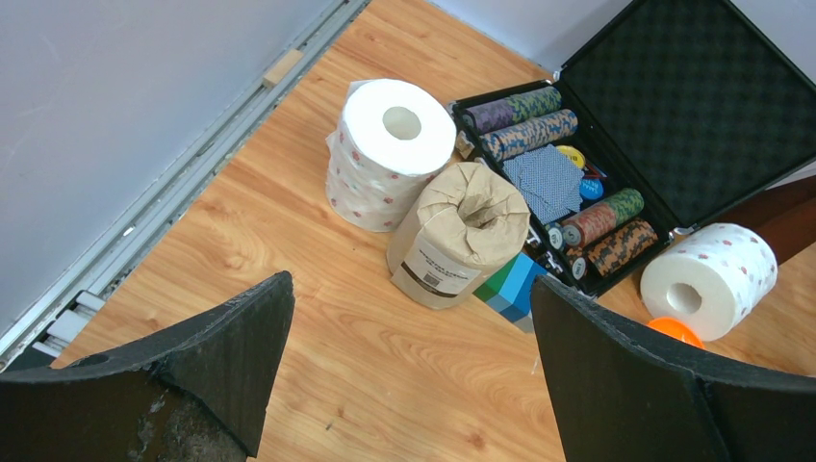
Identify whether the tan roll at x=460, y=235 is left or right of the gripper in the image. -> right
Identify whether the white roll at x=392, y=140 is left or right of the gripper in the image. -> left
How far does the hand need to go straight ahead to be even with the white roll at x=392, y=140? (Unit: millimeters) -> 218
How far does the camera sit from the tan roll at x=460, y=235? (Unit: millimeters) -> 345
